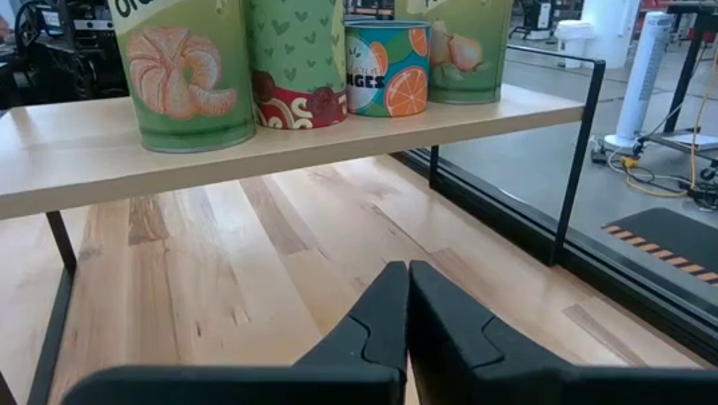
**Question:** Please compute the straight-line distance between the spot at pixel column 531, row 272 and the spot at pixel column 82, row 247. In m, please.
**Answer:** roughly 0.442 m

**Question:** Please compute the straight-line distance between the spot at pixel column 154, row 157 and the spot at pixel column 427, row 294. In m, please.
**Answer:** roughly 0.201 m

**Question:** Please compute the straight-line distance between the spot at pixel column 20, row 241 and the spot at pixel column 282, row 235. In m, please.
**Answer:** roughly 0.263 m

